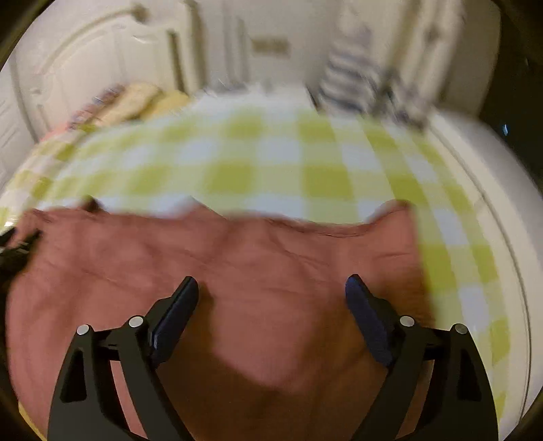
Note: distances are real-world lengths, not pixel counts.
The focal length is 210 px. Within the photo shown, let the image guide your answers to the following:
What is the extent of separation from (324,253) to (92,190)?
326mm

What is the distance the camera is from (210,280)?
0.448 feet

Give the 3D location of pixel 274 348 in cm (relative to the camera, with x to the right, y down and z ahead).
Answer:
(0.1, 7.3, 10.9)

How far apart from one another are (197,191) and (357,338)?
0.670 feet

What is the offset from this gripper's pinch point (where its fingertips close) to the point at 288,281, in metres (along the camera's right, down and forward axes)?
(0.010, 0.001, 0.007)

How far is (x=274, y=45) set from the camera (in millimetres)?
729

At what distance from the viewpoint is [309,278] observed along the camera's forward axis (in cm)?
13.7

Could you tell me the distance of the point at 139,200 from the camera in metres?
0.211

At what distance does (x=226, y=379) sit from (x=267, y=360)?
0.028 m

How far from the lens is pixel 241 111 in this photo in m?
0.348

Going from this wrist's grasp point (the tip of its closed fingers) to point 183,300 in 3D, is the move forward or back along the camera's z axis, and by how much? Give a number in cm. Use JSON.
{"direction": "back", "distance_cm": 3.6}

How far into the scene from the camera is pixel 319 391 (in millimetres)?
94

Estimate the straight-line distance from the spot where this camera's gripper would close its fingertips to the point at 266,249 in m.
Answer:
0.029

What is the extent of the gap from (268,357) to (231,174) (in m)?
0.192

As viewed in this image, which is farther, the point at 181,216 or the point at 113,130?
the point at 113,130

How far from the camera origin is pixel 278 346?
110 mm

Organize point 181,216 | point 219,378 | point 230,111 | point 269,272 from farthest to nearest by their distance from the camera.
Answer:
point 230,111 > point 181,216 > point 269,272 > point 219,378

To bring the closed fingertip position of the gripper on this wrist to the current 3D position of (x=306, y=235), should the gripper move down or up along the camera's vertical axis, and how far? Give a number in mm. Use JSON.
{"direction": "up", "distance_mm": 29}

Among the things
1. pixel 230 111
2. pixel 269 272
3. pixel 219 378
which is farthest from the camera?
pixel 230 111

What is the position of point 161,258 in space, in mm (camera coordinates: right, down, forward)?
(-84, 25, 144)

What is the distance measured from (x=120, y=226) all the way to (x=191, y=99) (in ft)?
3.091

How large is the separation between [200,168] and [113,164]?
17.6 cm

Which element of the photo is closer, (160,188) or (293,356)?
(293,356)

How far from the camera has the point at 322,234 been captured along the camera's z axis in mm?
161

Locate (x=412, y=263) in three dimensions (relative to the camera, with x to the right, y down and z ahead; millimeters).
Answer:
(105, 29, 131)

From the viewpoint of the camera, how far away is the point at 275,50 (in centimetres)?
74.9
